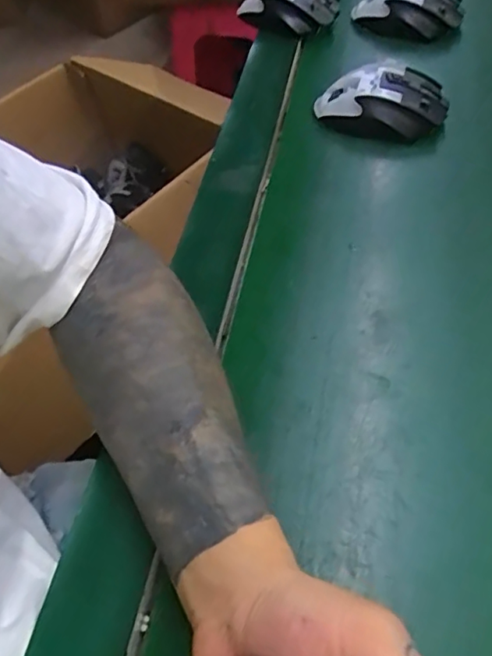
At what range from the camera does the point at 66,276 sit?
1.000ft

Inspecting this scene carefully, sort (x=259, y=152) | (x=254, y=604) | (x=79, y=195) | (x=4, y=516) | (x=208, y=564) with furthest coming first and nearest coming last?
(x=259, y=152) > (x=4, y=516) > (x=79, y=195) > (x=208, y=564) > (x=254, y=604)

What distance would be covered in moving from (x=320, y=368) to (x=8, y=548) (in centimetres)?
25.0

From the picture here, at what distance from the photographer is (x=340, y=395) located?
0.340 meters

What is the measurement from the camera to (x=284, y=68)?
1.822 feet

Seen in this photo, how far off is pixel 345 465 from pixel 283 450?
37mm

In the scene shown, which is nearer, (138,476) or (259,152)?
(138,476)

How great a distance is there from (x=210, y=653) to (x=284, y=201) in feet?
1.277

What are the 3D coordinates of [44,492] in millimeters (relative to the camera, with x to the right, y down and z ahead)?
(-165, 134, 447)

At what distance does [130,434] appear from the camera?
27.3 cm

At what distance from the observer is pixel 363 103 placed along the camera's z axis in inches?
18.59

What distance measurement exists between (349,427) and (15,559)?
24.8 cm

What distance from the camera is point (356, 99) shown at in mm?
474

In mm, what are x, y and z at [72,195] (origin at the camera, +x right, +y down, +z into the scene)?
(-101, -77, 312)

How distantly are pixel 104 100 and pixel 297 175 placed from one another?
0.574m

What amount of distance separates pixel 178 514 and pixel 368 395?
14.6 cm

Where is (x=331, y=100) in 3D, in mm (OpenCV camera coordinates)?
(79, -211, 497)

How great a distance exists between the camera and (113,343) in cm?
29.0

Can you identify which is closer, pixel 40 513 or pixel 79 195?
pixel 79 195

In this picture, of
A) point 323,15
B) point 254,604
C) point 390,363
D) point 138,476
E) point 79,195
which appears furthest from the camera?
point 323,15

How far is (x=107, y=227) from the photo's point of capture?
31.8 centimetres

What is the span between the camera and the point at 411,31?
0.560 metres

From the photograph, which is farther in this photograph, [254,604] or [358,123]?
[358,123]
